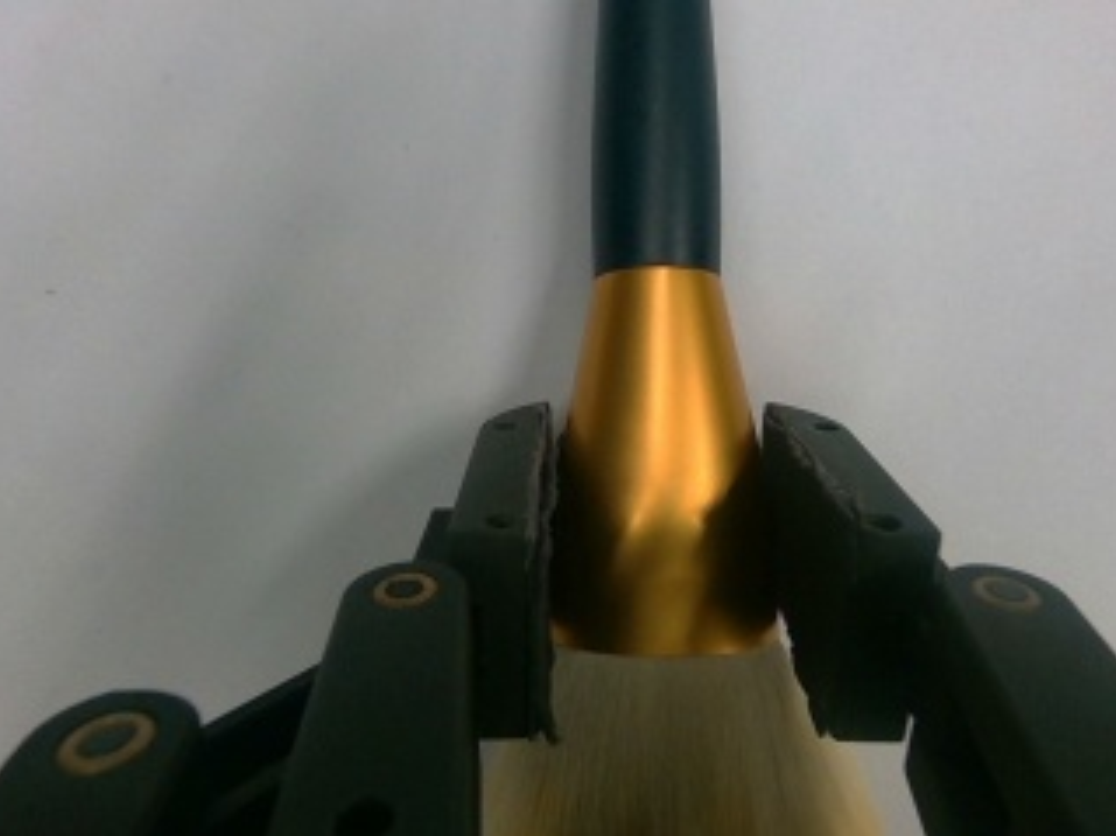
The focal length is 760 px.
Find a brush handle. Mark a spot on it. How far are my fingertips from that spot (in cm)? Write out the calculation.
Where the fingertips would meet: pixel (660, 463), depth ≈ 11.2 cm
Brush handle: pixel (655, 134), depth ≈ 8.6 cm
Ahead = object depth − fingertip depth = 8.6 − 11.2 = -2.6 cm
Right of the fingertips ≈ -0.3 cm
Down from the fingertips ≈ -3.9 cm
Distance = √(ahead² + right² + down²) = √((-2.6)² + (-0.3)² + (-3.9)²) = 4.7 cm
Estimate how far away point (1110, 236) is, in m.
0.115
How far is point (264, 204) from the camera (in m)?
0.113
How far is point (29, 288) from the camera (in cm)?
11.2
